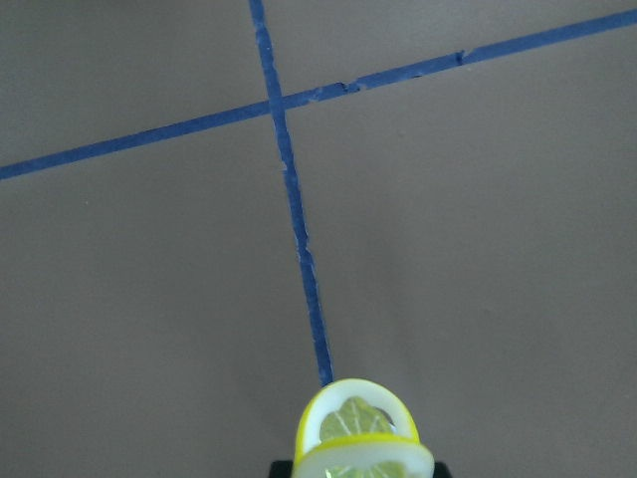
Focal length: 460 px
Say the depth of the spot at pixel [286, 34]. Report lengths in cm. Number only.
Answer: 32.8
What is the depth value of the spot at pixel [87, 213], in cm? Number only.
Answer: 33.4
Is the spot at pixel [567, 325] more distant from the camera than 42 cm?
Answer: No.
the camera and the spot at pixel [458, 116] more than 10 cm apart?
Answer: Yes.
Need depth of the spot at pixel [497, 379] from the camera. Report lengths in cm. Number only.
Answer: 28.4
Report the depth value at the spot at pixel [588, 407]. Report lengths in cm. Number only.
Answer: 27.5
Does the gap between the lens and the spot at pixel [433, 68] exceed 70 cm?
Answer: No.
